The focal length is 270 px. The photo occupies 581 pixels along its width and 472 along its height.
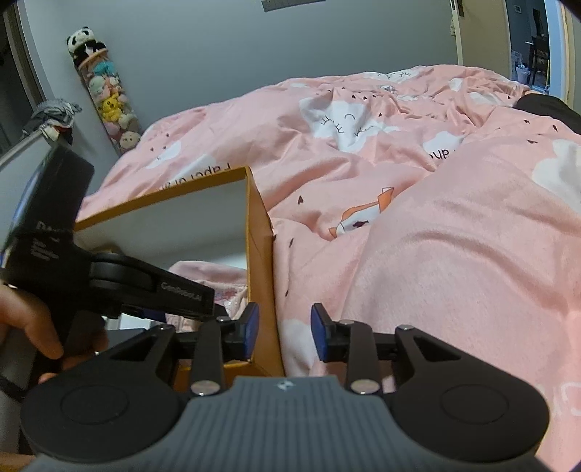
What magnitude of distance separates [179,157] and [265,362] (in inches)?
19.52

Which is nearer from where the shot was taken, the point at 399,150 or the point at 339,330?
the point at 339,330

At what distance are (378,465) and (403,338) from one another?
0.174ft

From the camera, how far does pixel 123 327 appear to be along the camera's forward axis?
31.7 centimetres

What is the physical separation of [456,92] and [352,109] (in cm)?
37.3

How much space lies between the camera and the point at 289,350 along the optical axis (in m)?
0.23

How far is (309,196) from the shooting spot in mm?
370

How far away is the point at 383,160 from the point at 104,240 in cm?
46.9

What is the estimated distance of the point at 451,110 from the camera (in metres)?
0.50

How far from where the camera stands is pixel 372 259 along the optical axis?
0.18 meters

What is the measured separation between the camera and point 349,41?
145.3cm

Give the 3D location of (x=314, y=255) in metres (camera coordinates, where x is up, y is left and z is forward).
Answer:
(-0.011, -0.028, 0.264)

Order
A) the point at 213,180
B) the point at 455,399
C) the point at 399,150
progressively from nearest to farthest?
the point at 455,399 → the point at 213,180 → the point at 399,150

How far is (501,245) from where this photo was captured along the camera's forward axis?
4.95 inches

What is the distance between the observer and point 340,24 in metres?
1.37

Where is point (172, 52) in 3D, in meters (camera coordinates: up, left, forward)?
(1.351, 0.801, 1.454)

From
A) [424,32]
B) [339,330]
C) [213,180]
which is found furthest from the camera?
[424,32]

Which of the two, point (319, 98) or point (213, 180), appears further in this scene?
point (319, 98)

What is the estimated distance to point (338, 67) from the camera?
159.6 centimetres

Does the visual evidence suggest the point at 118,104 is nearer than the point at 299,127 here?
No

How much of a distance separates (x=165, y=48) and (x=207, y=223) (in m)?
1.89

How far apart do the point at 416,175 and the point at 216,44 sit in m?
1.81

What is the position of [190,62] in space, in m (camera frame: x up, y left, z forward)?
(1.281, 0.671, 1.527)
